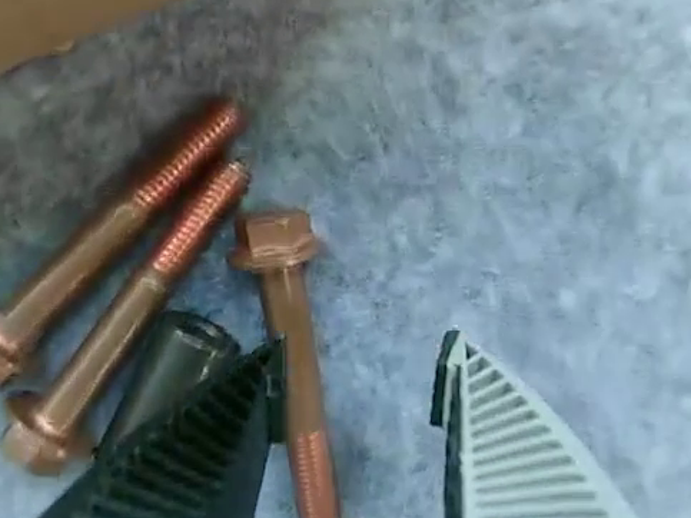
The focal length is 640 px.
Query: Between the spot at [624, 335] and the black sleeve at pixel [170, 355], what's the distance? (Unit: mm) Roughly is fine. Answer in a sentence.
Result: The real-world distance between the spot at [624, 335] and the black sleeve at pixel [170, 355] is approximately 99 mm.
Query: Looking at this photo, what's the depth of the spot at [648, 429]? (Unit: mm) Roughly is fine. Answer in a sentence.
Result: The spot at [648, 429] has a depth from the camera of 151 mm.
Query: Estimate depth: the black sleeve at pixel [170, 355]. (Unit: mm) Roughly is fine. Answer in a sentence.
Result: Along the camera's viewing axis, the black sleeve at pixel [170, 355] is 128 mm out.
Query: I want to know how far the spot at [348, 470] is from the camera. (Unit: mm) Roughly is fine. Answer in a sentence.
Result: The z-distance from the camera to the spot at [348, 470] is 146 mm.
